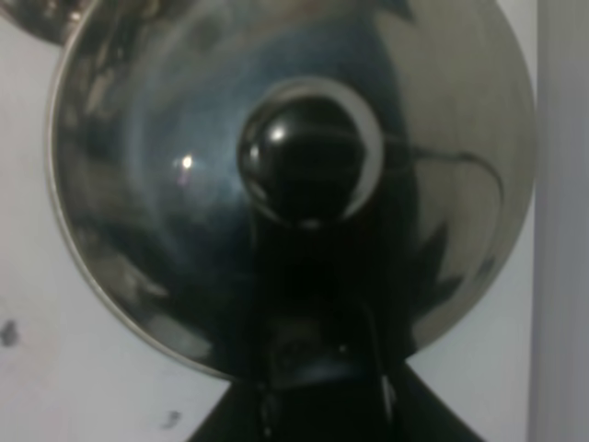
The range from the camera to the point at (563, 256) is 436 mm.
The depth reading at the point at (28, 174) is 245 mm.
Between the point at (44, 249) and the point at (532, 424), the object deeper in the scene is the point at (532, 424).
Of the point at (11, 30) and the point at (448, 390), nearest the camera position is the point at (11, 30).
